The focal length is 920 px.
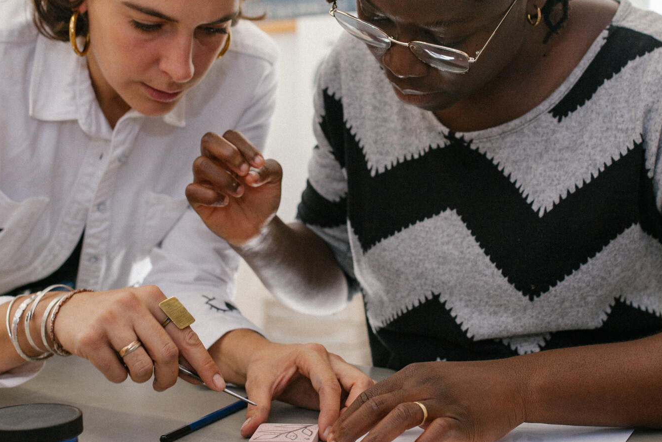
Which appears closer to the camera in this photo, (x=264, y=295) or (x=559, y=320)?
(x=559, y=320)

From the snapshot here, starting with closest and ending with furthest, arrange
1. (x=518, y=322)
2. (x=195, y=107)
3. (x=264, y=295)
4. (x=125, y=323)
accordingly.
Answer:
(x=125, y=323)
(x=518, y=322)
(x=195, y=107)
(x=264, y=295)

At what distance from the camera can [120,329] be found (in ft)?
3.38

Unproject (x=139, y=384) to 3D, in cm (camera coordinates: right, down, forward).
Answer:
(-25, 22, 123)

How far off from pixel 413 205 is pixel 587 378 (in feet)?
1.37

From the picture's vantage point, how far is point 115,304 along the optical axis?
1.04 meters

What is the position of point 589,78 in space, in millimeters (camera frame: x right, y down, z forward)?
(336, -185, 1187)

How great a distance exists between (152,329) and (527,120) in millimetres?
557

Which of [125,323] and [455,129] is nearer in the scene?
[125,323]

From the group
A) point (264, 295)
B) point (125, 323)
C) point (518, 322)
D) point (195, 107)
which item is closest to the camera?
point (125, 323)

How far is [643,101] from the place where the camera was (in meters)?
1.14

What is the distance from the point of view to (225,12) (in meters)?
1.25

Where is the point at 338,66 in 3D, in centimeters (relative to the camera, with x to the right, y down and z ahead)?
(1, -24, 144)

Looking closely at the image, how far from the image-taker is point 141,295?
1052 mm

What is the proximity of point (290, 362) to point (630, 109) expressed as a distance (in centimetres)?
53

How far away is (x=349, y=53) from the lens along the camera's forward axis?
1.43m

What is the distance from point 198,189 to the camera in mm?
1301

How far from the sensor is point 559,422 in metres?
0.97

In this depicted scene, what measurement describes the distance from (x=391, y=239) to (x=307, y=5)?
187 cm

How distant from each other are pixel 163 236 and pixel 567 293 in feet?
2.24

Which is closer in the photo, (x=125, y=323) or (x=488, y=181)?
(x=125, y=323)

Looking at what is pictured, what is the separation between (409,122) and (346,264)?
0.27m

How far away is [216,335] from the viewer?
49.5 inches
